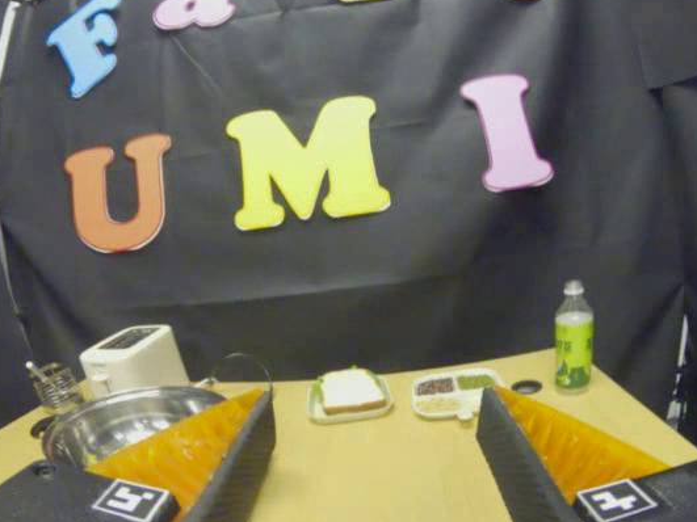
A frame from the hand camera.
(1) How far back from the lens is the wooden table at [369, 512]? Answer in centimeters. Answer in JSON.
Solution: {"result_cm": 43.0}
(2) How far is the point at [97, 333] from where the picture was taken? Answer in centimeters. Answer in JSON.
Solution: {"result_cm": 96.1}
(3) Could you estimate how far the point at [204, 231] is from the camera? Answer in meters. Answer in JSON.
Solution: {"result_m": 0.978}
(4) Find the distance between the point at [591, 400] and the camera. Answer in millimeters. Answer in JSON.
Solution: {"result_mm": 564}
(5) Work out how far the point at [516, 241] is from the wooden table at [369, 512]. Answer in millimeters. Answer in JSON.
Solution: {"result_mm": 741}
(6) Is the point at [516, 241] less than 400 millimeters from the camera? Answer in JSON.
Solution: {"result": false}
